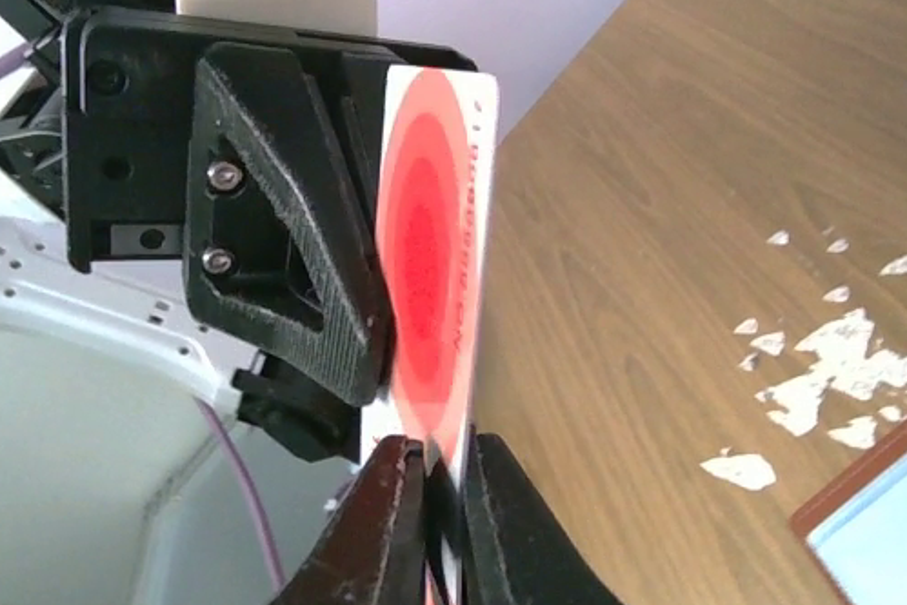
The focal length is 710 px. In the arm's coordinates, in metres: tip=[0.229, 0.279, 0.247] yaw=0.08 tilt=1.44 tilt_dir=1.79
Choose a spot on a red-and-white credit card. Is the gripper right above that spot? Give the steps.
Red-and-white credit card: at (440, 135)
Spot straight below the gripper: (444, 472)
Offset right in the picture ≈ 0.030 m
Offset up in the picture ≈ 0.021 m
Picture right, in the arm's axes = (cos(yaw), sin(yaw)) = (cos(0.08), sin(0.08)) = (0.997, 0.080)
Picture up, in the arm's axes = (-sin(yaw), cos(yaw)) = (-0.080, 0.997)
Move = offset right × picture right + offset up × picture up = 0.030 × (0.997, 0.080) + 0.021 × (-0.080, 0.997) = (0.028, 0.023) m
New position = tip + move = (0.229, 0.279) + (0.028, 0.023) = (0.257, 0.302) m
Distance to move = √(0.028² + 0.023²) = 0.036 m
Lined up (within 0.02 m)? 0.036 ≥ 0.02, so no
